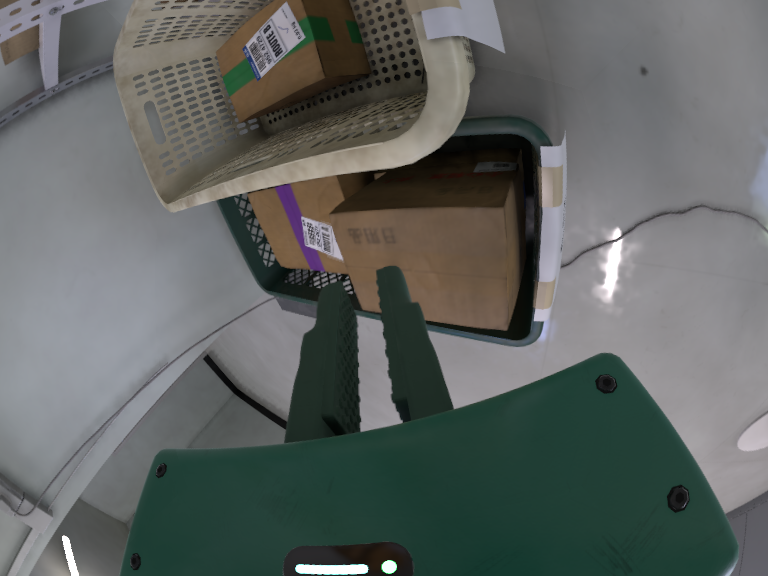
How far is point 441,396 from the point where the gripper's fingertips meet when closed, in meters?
0.09

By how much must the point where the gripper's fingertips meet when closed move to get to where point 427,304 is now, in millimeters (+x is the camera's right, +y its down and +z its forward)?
(58, 23, 180)

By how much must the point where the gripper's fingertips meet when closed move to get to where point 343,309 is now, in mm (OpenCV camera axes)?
(-6, 13, -32)

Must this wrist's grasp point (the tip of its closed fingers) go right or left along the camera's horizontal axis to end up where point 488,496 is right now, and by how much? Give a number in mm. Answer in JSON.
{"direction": "right", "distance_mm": 24}

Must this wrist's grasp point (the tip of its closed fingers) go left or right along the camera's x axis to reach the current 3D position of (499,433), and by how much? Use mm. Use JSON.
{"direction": "right", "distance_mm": 27}

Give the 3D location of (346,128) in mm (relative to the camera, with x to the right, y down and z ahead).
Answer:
(-41, -175, 285)

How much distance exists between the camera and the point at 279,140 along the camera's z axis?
438 millimetres

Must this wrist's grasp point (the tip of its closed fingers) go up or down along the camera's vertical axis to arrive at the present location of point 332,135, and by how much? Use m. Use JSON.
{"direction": "up", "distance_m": 0.162}

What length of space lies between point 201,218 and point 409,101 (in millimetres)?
582

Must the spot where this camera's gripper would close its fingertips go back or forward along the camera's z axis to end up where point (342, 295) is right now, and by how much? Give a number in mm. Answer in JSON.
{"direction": "back", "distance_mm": 26}

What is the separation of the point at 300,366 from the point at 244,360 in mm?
2480

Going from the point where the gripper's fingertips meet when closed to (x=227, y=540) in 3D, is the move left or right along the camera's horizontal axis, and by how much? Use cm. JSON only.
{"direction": "left", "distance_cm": 1.7}

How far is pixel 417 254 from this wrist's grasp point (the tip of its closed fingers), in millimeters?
153

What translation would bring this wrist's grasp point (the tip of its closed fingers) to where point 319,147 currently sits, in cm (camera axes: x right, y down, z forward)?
(-5.0, -12.5, 9.8)

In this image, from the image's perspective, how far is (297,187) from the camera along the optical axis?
1.504 ft

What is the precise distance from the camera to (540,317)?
0.32 metres

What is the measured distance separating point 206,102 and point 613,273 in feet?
3.30

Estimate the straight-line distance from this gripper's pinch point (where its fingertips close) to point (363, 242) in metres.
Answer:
0.17

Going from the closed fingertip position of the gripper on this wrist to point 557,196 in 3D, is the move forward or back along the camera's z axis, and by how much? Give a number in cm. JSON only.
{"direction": "forward", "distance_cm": 8.7}

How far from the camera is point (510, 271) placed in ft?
0.85
